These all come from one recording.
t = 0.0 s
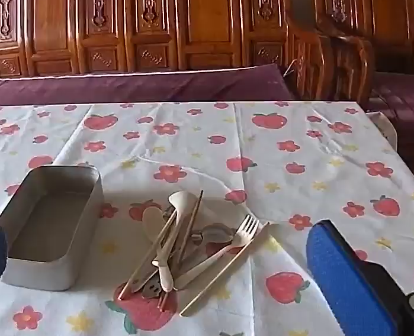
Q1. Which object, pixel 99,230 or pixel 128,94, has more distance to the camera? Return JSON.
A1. {"result": "pixel 128,94"}

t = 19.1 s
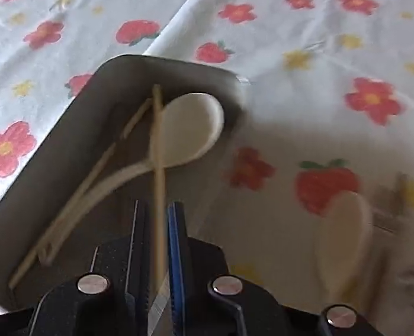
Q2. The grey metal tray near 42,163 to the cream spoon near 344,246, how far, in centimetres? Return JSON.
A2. {"result_cm": 21.2}

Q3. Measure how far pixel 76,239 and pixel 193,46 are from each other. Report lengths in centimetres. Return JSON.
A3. {"result_cm": 22.6}

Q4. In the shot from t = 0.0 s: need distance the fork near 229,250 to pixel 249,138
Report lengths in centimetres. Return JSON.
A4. {"result_cm": 31.8}

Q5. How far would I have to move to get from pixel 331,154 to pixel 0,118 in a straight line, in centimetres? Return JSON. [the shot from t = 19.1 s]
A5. {"result_cm": 31.3}

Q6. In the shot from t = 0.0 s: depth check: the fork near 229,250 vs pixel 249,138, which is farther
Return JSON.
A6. {"result": "pixel 249,138"}

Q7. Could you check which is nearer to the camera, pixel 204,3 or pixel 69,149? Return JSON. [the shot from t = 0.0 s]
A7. {"result": "pixel 69,149"}

